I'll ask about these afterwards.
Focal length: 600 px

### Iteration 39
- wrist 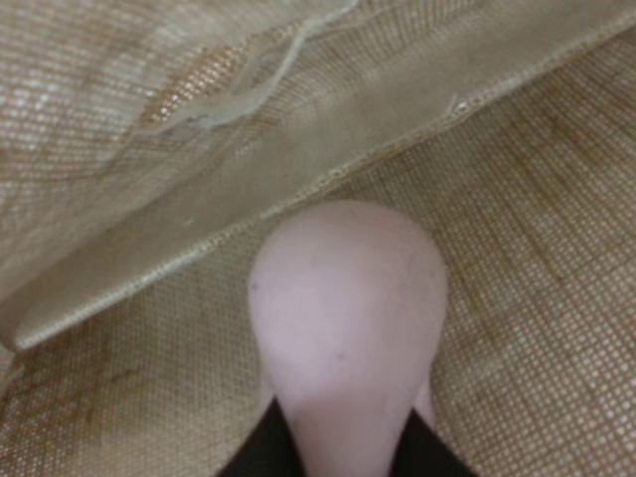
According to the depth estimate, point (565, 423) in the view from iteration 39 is 11 centimeters from the camera.
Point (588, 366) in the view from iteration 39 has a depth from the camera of 11 centimeters.

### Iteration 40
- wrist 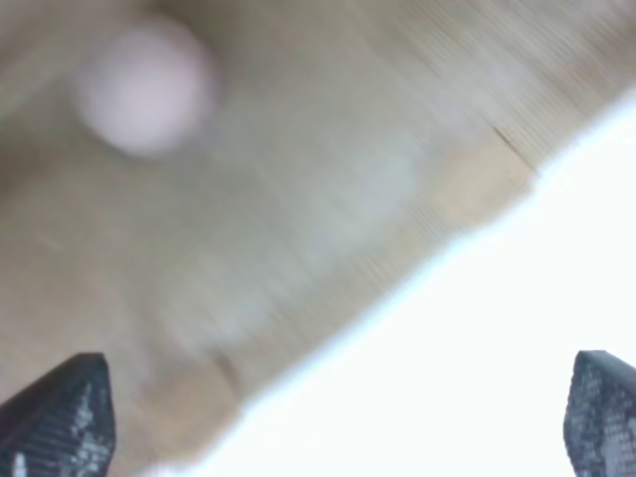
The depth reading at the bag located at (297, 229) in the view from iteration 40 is 32 centimeters.
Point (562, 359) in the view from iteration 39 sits 11 centimeters from the camera.
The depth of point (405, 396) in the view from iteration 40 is 31 centimeters.
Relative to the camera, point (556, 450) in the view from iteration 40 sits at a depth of 30 centimeters.
